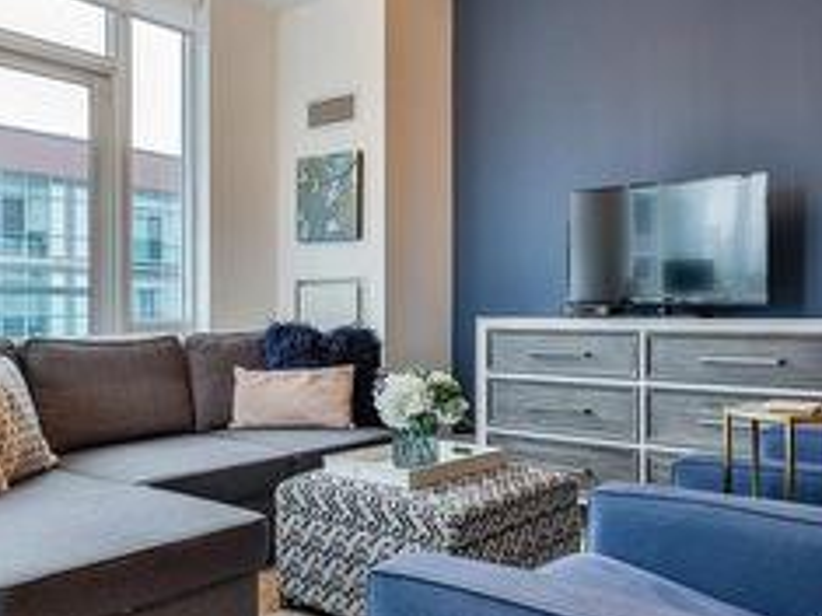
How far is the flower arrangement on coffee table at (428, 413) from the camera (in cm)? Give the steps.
Endpoints: (415, 369), (415, 470)
Physical size ≈ 30.7 cm
Size in the image = 470 - 369 = 101 px
Focal length ≈ 810 px
Depth = focal length · physical size / size in the image = 810 · 30.7 / 101 = 246.2 cm
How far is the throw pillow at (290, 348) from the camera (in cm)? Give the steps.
Endpoints: (260, 345), (328, 346)
Physical size ≈ 31.7 cm
Size in the image = √((328 - 260)² + (346 - 345)²) = 68 px
Depth = focal length · physical size / size in the image = 810 · 31.7 / 68 = 377.6 cm
